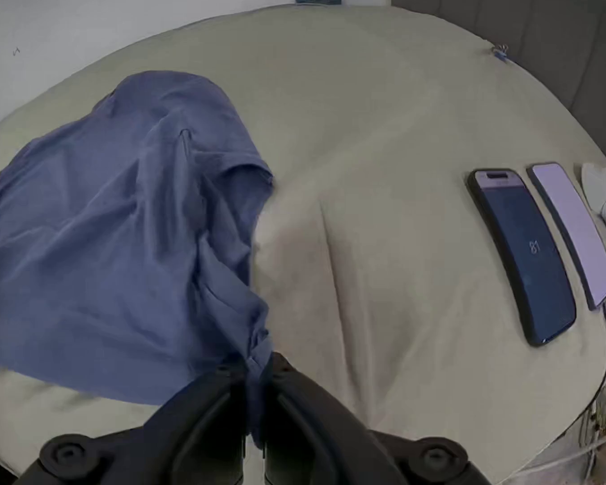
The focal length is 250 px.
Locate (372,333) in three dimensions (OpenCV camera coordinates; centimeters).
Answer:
(4.0, 5.0, 13.4)

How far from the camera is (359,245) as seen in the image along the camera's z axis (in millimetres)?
160

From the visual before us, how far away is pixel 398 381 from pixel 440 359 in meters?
0.03

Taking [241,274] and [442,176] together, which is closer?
[241,274]

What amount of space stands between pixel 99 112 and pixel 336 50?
0.35 m

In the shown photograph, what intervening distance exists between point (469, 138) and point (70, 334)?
0.39 metres

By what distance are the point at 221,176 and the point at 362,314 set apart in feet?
0.43

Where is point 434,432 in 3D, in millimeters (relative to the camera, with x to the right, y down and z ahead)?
(79, 103, 105)

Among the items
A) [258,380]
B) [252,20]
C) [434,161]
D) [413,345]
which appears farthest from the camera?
[252,20]

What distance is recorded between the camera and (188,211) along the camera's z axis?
151 millimetres

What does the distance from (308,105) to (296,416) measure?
251mm

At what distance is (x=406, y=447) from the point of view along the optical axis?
53mm

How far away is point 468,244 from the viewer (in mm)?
161

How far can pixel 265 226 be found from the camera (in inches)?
6.55

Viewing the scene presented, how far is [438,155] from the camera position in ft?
0.66

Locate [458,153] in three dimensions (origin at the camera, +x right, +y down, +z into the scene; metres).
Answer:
(0.147, -0.080, 0.202)

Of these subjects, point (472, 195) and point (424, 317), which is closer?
point (424, 317)

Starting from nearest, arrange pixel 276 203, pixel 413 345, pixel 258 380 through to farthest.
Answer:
pixel 258 380, pixel 413 345, pixel 276 203

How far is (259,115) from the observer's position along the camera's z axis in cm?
22.5

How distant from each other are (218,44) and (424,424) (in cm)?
60.0

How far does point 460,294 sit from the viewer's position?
144mm

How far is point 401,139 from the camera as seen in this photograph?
20.8cm

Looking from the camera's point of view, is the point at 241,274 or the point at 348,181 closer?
the point at 241,274
